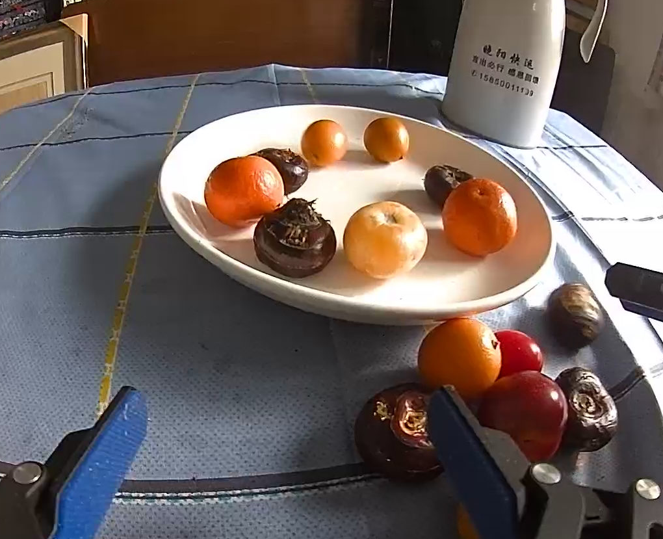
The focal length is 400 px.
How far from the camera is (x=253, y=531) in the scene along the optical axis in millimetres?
118

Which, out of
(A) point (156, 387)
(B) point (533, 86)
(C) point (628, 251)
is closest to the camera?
(A) point (156, 387)

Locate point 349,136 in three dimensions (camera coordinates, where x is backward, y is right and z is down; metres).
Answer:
(-0.344, 0.018, -0.119)

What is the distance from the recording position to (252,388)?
0.16m

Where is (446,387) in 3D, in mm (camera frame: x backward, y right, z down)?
(-108, 33, 33)

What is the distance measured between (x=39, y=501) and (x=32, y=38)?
1.22 meters

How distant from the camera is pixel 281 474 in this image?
0.449 feet

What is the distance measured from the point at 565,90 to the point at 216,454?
157.8 cm

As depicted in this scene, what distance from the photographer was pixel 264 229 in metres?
0.20

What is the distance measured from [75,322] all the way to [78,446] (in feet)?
0.42

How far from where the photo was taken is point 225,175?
202mm

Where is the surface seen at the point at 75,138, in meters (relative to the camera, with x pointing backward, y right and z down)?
(-0.339, -0.262, -0.141)

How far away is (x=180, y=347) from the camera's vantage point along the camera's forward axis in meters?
0.17

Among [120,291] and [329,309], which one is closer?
[329,309]

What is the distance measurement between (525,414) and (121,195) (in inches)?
11.24

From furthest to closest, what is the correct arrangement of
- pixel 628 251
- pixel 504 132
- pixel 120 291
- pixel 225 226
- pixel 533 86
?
pixel 504 132 → pixel 533 86 → pixel 628 251 → pixel 225 226 → pixel 120 291

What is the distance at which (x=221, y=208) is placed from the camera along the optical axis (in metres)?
0.21

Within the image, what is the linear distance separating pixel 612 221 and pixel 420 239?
284 millimetres

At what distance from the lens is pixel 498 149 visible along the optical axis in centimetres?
42.0

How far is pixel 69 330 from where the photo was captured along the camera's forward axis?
17.0 cm

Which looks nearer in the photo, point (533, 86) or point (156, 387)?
point (156, 387)

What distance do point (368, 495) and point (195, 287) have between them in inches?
5.34

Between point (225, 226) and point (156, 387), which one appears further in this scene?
point (225, 226)
